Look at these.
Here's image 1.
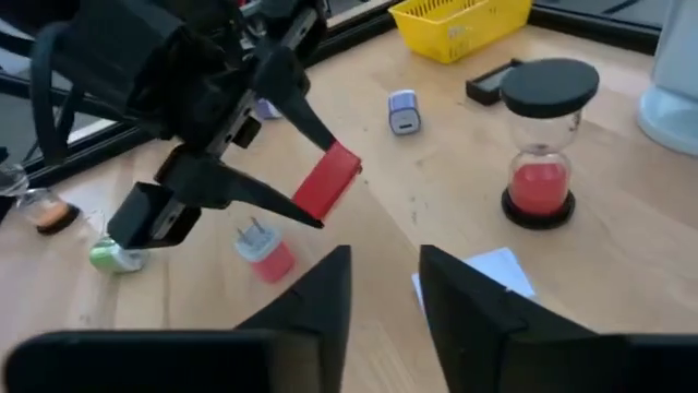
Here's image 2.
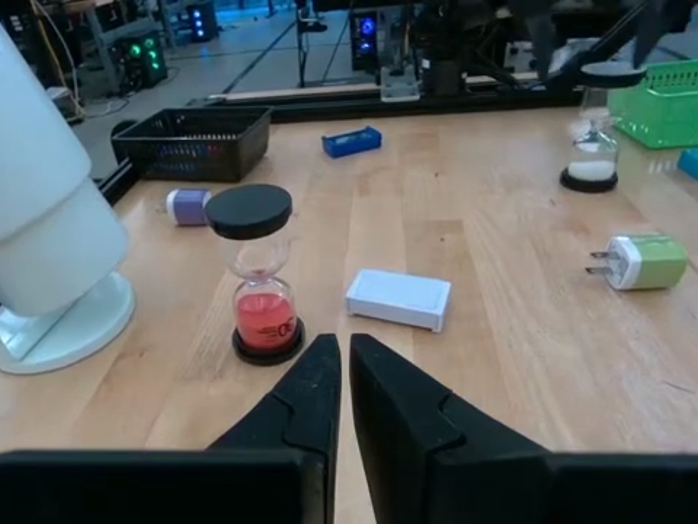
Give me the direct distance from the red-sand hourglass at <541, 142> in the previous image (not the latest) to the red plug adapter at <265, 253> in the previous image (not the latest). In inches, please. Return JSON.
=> {"value_in": 7.4}
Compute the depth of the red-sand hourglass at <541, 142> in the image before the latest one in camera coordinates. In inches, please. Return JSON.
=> {"value_in": 7.9}
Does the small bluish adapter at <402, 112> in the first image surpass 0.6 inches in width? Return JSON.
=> {"value": true}
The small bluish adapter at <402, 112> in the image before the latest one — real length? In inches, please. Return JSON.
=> {"value_in": 1.7}
